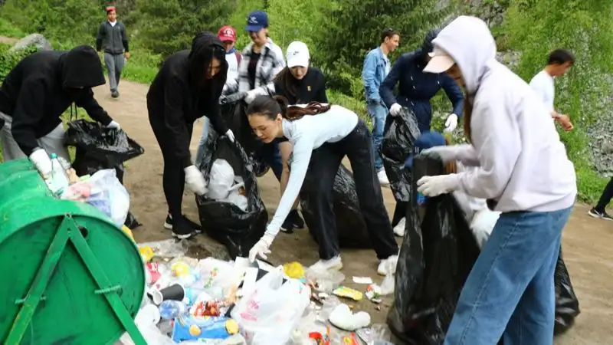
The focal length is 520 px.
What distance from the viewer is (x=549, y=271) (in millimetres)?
2123

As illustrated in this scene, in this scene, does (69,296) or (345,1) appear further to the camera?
(345,1)

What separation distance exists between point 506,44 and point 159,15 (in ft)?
38.0

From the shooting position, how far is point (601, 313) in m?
3.16

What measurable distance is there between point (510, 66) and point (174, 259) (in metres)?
7.84

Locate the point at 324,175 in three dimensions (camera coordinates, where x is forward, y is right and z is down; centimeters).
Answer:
(327, 11, 2)

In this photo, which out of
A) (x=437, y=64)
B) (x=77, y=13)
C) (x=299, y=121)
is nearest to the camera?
(x=437, y=64)

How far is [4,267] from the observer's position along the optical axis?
178 centimetres

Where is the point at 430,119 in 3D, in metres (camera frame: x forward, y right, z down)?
(4.25, 1.00, -0.43)

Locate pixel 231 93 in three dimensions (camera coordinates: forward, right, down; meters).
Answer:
(4.17, -0.59, -0.62)

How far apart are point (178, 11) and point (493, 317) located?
696 inches

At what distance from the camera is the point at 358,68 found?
428 inches

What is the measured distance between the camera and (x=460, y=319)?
2.04 meters

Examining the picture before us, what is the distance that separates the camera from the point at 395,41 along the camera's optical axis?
5.20 m

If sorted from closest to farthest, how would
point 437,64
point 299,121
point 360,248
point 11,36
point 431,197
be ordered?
point 437,64, point 431,197, point 299,121, point 360,248, point 11,36

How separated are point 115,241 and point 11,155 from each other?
5.34 ft

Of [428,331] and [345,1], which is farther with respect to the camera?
[345,1]

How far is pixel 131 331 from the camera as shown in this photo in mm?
2012

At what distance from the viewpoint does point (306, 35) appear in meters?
13.1

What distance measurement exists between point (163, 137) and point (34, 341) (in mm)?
1669

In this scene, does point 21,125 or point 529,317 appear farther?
point 21,125

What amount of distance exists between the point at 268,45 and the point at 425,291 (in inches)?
101

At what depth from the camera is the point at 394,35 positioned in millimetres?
5176
